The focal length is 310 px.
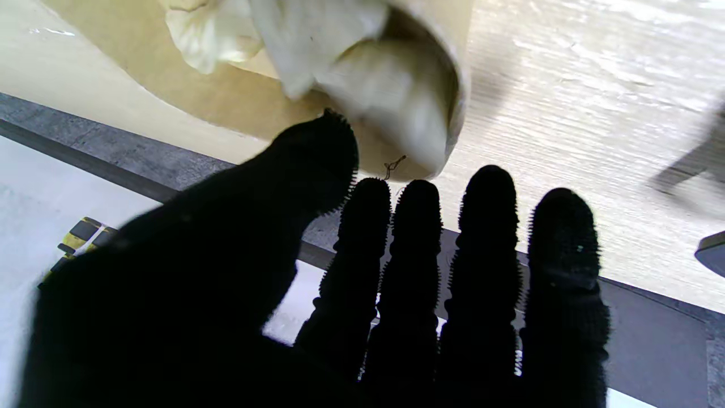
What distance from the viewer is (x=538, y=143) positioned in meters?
0.15

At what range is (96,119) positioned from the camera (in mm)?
390

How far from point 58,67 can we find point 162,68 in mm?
195

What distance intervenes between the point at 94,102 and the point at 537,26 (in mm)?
420

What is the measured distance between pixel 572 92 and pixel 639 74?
0.02 meters

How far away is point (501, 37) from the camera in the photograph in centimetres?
10.9

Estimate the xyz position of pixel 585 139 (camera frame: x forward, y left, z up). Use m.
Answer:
(0.142, -0.100, 0.031)

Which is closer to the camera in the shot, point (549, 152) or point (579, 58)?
point (579, 58)

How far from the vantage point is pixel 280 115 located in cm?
17.9

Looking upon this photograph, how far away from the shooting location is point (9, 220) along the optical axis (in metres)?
0.45

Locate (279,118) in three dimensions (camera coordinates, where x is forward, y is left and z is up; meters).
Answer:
(0.178, 0.051, 0.052)

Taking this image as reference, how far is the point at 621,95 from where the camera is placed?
0.11 m

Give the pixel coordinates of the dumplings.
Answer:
(391, 96)

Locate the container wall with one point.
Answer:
[461, 68]

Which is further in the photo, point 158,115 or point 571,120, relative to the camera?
point 158,115

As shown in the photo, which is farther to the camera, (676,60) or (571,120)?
(571,120)

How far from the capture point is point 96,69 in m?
0.25

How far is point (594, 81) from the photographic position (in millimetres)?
112
